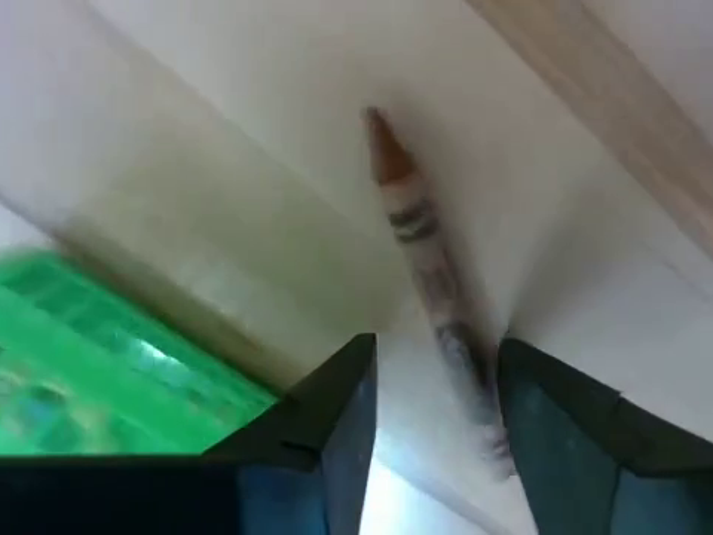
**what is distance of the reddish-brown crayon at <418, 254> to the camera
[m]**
0.096 m

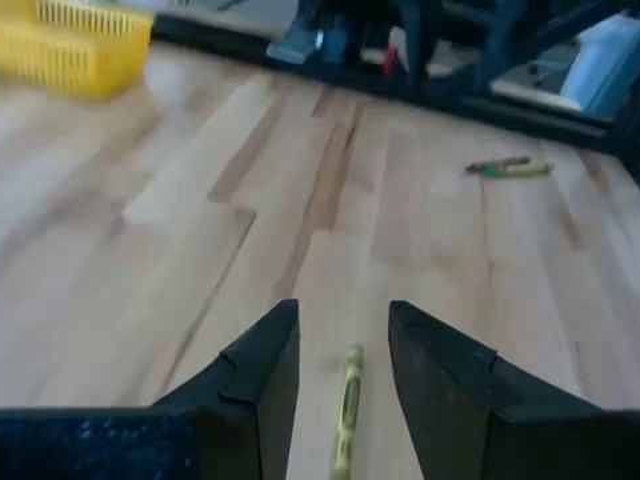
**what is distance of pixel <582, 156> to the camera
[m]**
0.503 m

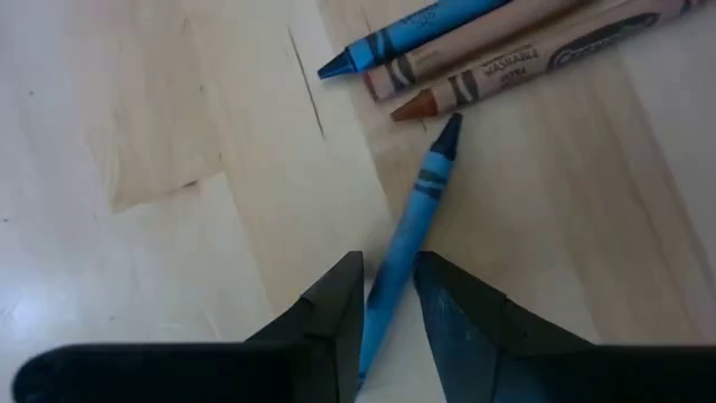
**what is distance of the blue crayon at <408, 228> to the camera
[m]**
0.091 m

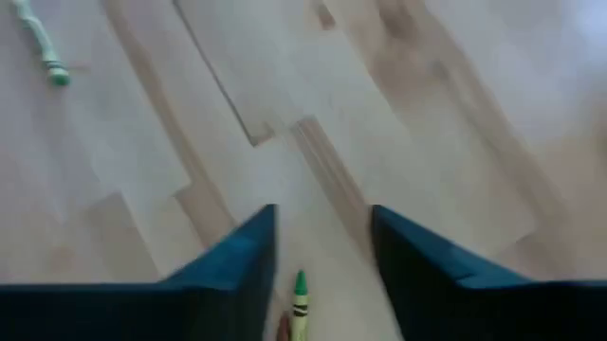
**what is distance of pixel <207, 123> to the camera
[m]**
0.197 m

